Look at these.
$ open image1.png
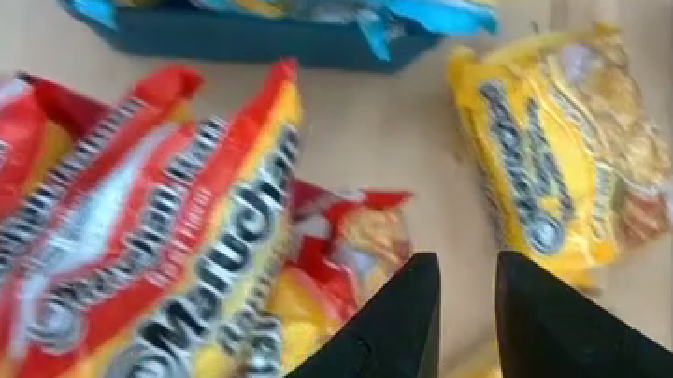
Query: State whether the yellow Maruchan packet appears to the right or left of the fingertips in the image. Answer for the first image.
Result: right
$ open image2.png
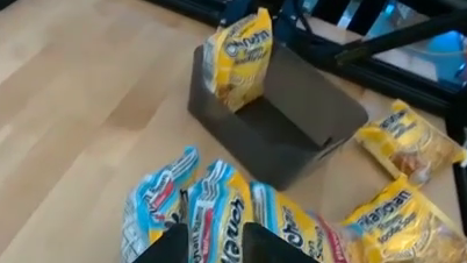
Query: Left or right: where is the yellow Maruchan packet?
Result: right
